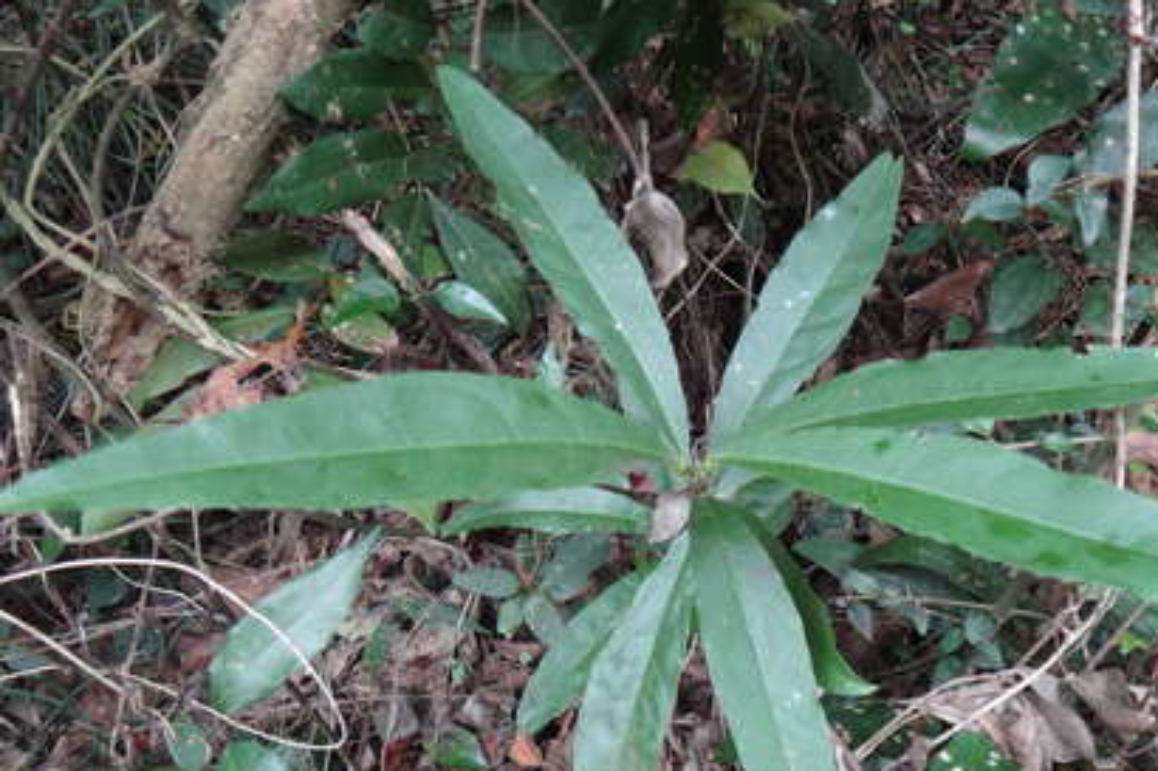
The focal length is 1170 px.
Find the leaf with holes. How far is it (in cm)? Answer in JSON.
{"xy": [1040, 80], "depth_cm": 43.6}
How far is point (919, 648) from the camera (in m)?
0.492
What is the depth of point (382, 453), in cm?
26.1
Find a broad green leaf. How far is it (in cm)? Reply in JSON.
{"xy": [1009, 388], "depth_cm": 30.3}
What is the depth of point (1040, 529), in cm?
27.2
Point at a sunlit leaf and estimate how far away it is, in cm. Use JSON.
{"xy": [766, 690], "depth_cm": 32.3}
